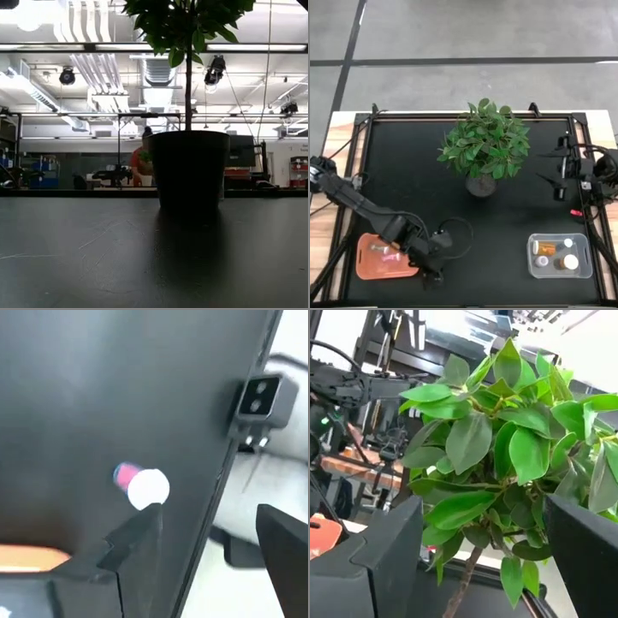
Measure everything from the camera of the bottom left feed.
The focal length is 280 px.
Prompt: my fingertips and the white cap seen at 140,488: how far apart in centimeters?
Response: Approximately 9.1 cm

